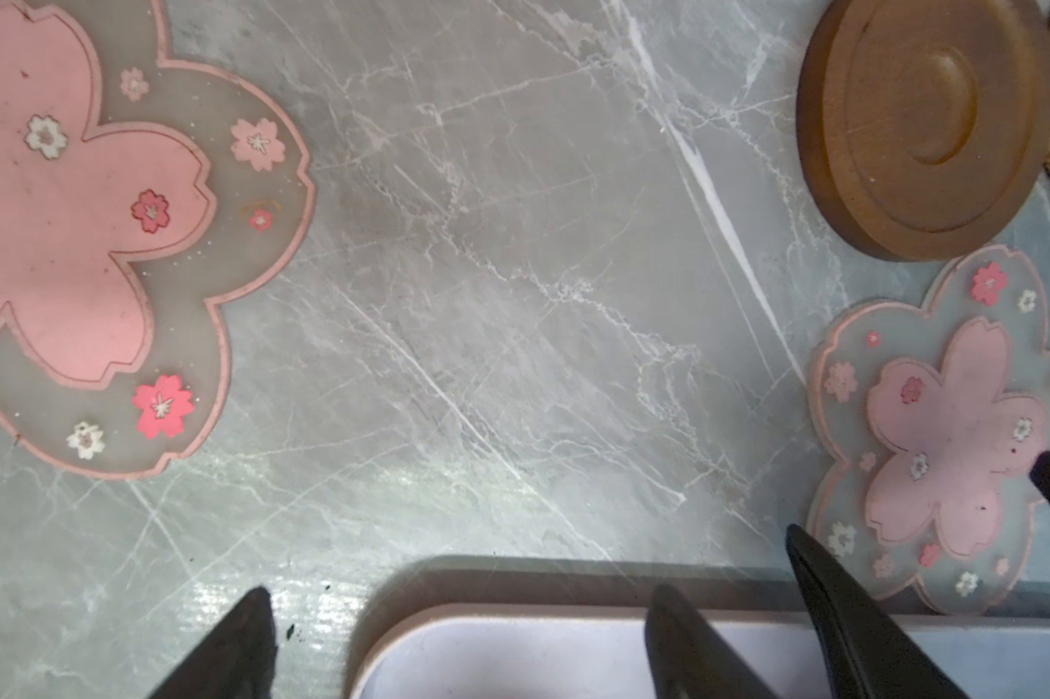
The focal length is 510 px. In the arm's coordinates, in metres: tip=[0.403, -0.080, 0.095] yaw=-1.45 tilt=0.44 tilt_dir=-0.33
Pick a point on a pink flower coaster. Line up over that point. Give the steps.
Pink flower coaster: pixel (960, 400)
Where the gripper would land: (409, 468)
Offset right in the image ≈ 0.237 m
Offset up in the image ≈ 0.013 m
Image right, in the arm's axes = (cos(yaw), sin(yaw)) = (cos(-1.45), sin(-1.45)) = (0.121, -0.993)
Image up, in the arm's axes = (-sin(yaw), cos(yaw)) = (0.993, 0.121)
Move = offset right × image right + offset up × image up = 0.237 × (0.121, -0.993) + 0.013 × (0.993, 0.121) = (0.042, -0.234) m
Goal = tip + move = (0.403, -0.080) + (0.042, -0.234) = (0.445, -0.314) m
Distance to move = √(0.042² + (-0.234)²) = 0.238 m
Lined up already (within 0.02 m)? 0.238 ≥ 0.02, so no
